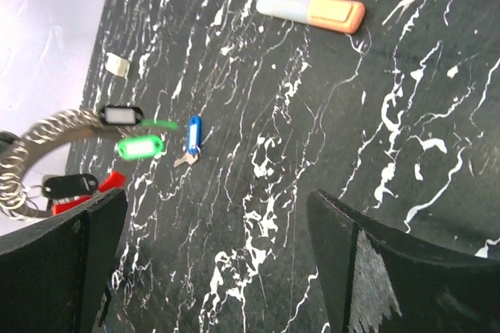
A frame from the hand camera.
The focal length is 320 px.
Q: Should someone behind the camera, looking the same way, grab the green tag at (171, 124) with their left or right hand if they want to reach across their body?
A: Right
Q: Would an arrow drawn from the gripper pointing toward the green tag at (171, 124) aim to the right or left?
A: Left
